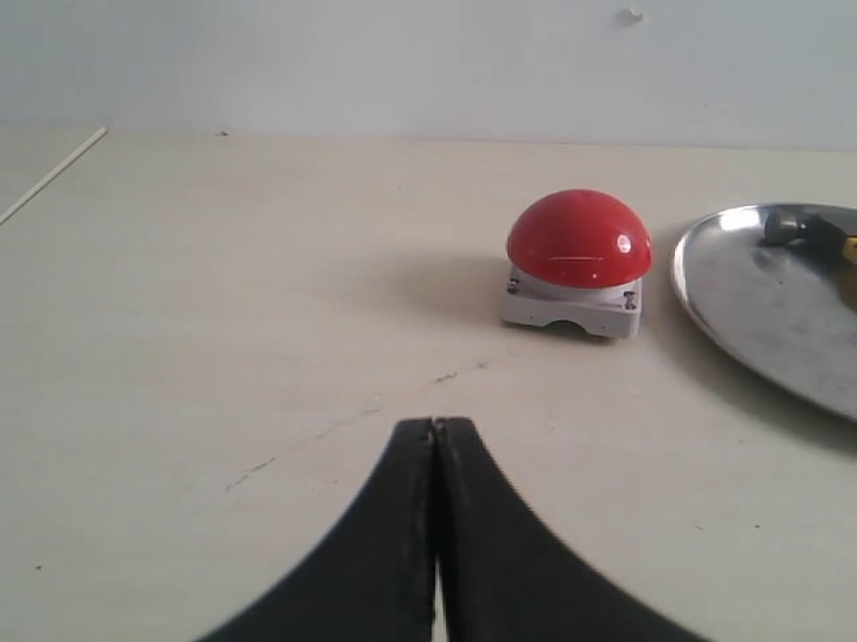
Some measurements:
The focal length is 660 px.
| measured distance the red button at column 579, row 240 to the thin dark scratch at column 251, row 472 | 8.0 in |
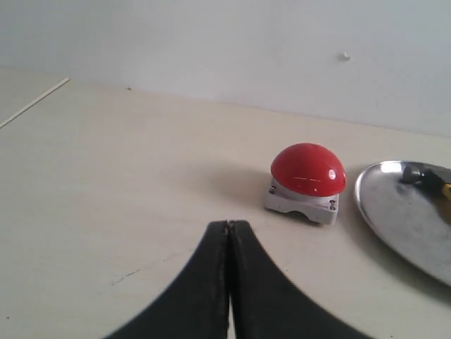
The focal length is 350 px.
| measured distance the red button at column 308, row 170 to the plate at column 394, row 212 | 6.3 in |
